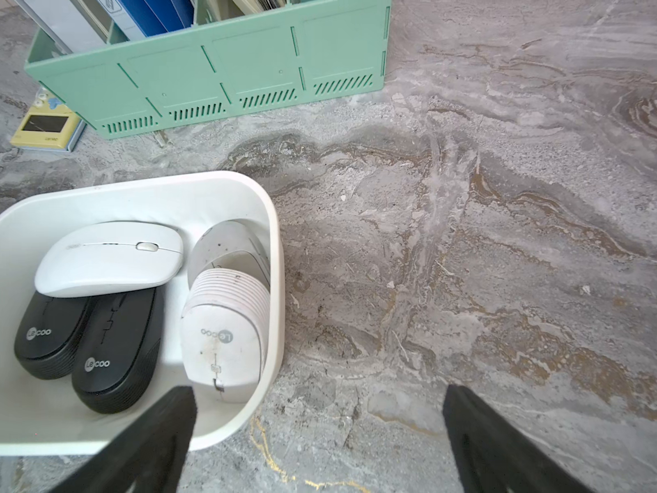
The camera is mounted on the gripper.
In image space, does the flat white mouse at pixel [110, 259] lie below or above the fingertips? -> In the 2D image, the flat white mouse at pixel [110, 259] is above the fingertips.
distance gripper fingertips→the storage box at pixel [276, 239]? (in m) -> It measures 0.107 m.
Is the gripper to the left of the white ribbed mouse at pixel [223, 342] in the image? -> no
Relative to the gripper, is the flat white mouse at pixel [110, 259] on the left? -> yes
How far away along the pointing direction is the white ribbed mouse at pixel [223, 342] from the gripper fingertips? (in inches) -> 2.6 in or so.
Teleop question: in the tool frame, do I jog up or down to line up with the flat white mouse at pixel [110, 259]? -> In the gripper's own frame, the vertical direction toward the flat white mouse at pixel [110, 259] is down.
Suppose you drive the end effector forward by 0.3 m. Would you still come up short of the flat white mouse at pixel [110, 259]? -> no
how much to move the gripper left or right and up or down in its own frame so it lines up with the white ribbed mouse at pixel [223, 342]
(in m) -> The gripper should go 0.062 m to the left and 0.041 m down.
